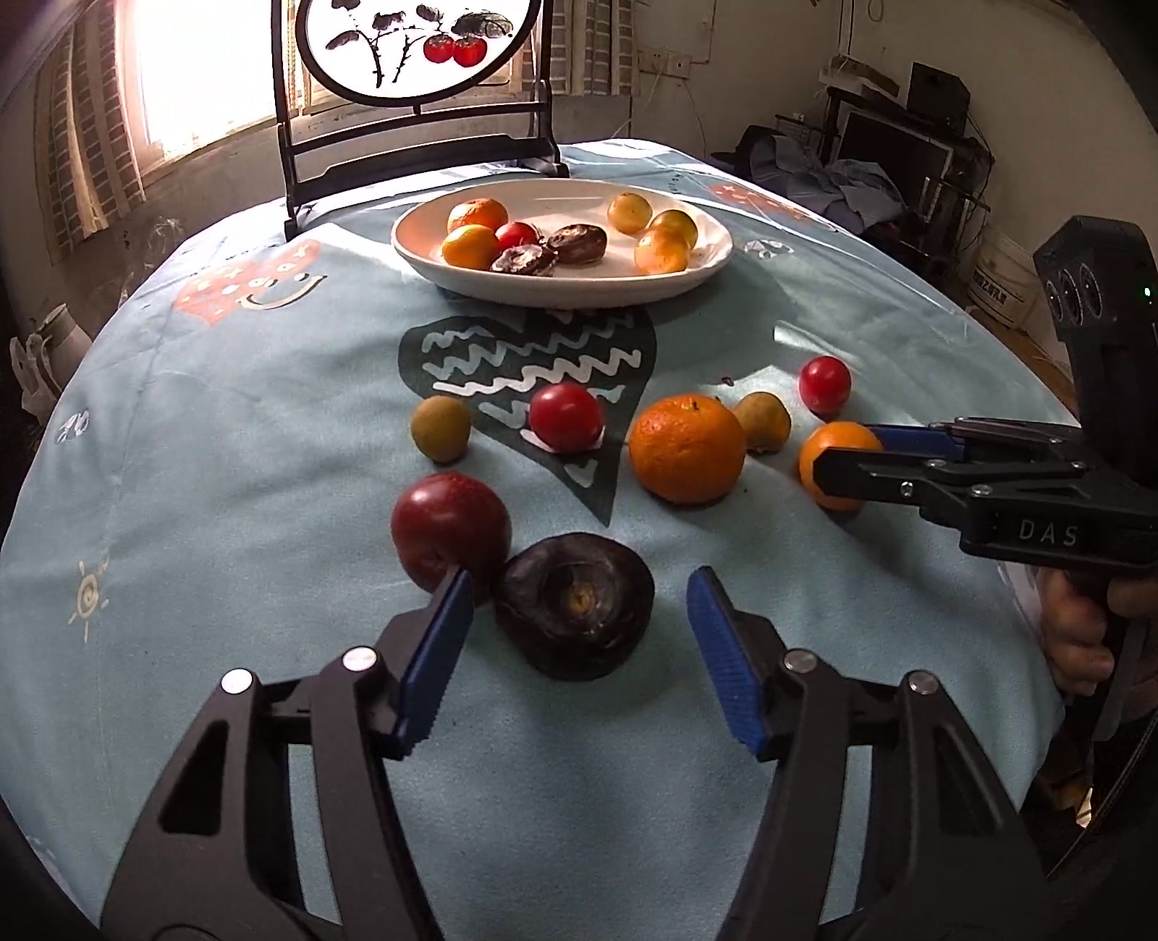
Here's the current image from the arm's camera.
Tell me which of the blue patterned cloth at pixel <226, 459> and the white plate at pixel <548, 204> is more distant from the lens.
white plate
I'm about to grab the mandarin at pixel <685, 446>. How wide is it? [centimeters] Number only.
4.3
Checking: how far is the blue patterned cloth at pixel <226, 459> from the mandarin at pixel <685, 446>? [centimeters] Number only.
21.4
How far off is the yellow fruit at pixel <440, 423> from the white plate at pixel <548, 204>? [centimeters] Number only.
31.7
